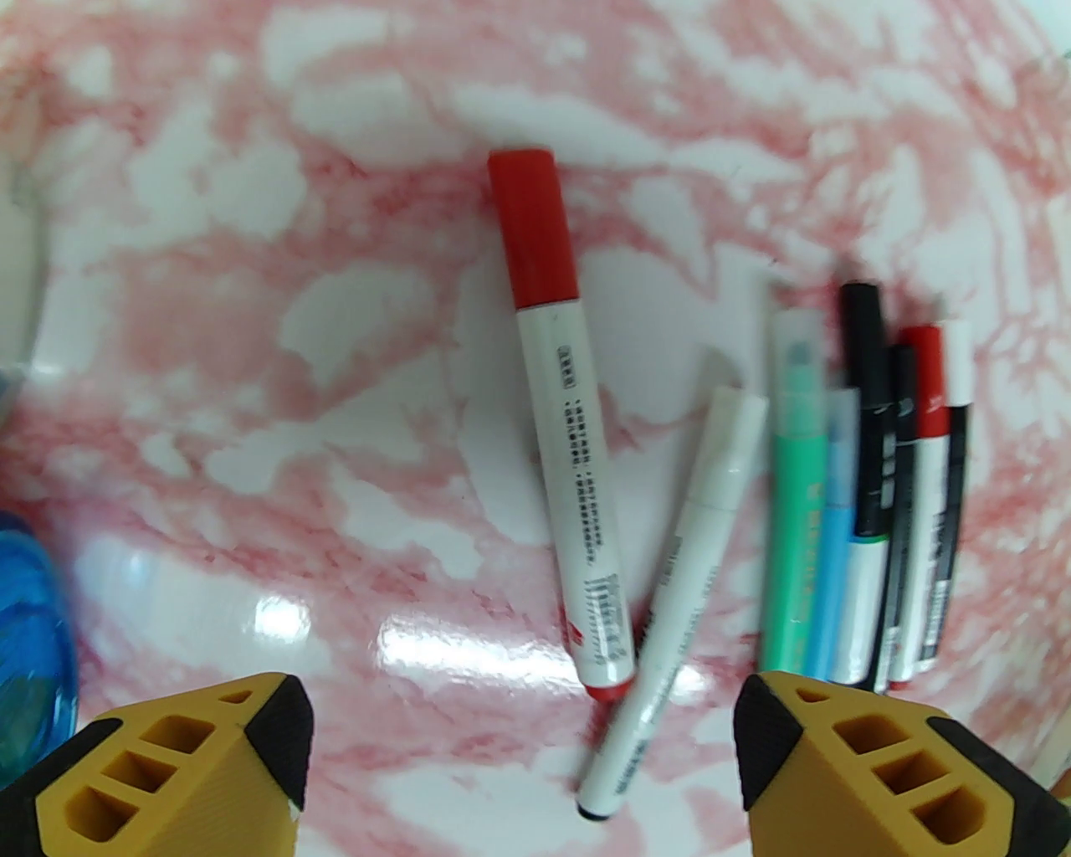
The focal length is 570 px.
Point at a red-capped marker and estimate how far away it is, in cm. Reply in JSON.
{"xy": [563, 385], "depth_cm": 12.8}
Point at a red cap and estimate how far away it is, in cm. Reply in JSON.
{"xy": [525, 188], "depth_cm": 12.0}
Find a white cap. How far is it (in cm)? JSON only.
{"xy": [734, 427], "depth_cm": 13.8}
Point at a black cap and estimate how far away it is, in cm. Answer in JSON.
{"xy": [860, 299], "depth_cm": 14.3}
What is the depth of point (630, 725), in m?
0.146
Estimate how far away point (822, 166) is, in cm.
14.7
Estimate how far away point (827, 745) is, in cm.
6.4
